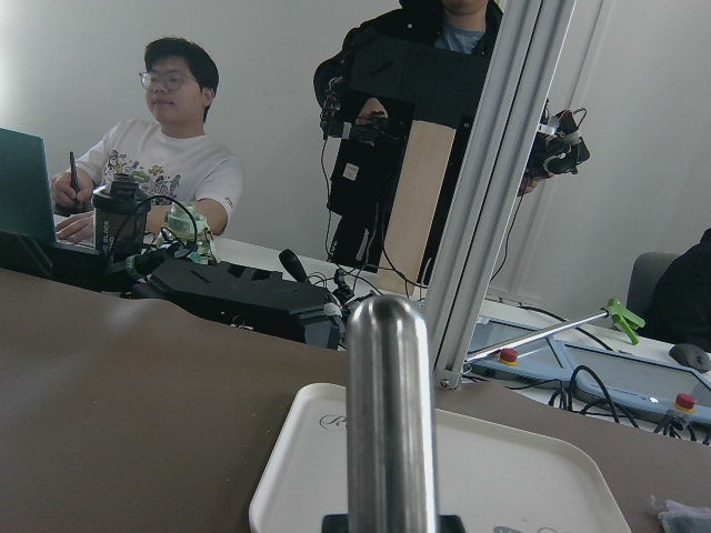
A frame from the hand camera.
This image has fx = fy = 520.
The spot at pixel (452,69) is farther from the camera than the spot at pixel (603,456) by 21.2 in.
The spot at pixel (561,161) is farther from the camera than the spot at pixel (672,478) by 25.8 in.
